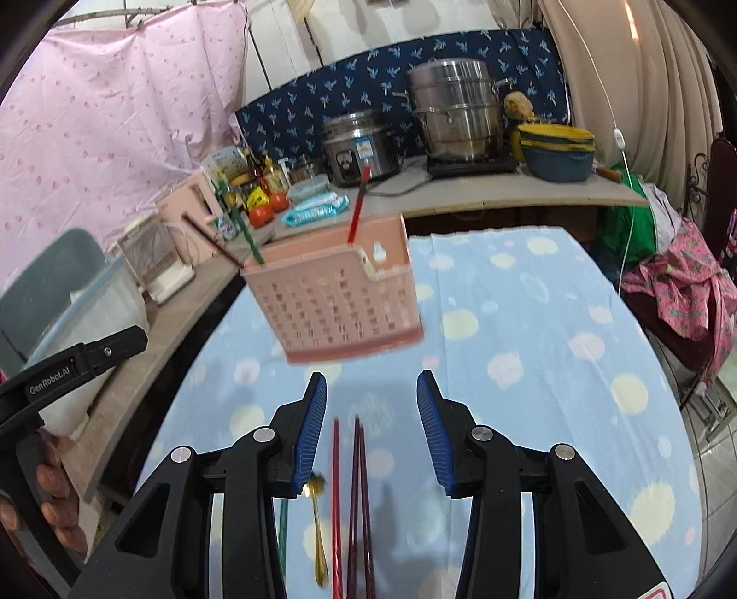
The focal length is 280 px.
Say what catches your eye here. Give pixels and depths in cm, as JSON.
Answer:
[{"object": "chopsticks", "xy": [355, 498], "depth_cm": 22.0}]

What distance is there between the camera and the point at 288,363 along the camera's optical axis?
374 millimetres

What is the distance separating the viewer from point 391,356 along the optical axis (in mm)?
343

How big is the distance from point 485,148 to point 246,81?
1204 millimetres

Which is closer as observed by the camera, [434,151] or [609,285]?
[609,285]

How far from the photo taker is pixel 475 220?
0.695 metres

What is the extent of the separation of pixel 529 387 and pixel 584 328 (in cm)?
12.3

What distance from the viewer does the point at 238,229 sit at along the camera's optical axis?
94.0 centimetres

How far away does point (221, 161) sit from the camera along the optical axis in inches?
40.13

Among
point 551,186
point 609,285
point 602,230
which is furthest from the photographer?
point 602,230

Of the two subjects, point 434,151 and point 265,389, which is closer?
point 265,389

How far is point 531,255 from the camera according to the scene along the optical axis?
428mm

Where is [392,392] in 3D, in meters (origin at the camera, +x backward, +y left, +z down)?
(-0.304, -0.024, 0.090)

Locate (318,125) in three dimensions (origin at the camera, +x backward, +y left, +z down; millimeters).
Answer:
(-1058, 227, -815)

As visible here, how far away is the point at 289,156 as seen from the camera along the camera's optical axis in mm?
1200

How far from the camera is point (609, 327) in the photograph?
27.1cm

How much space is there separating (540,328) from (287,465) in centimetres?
33.8

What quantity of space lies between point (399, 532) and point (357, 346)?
0.729 feet
